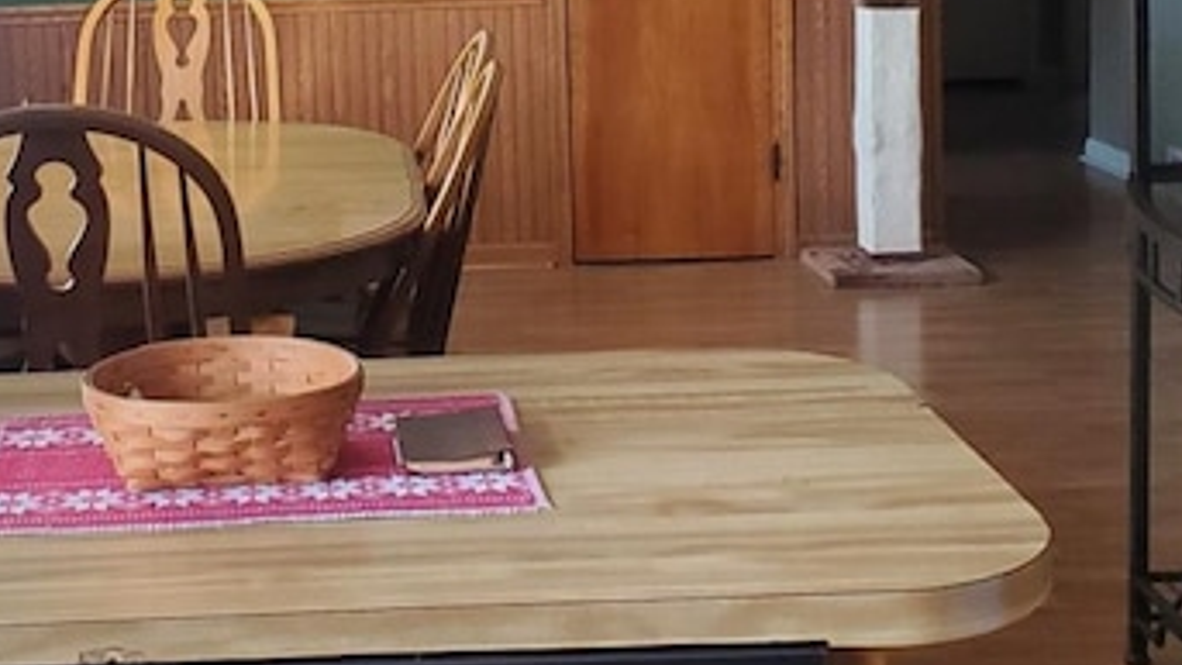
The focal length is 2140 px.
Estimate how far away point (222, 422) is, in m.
1.606
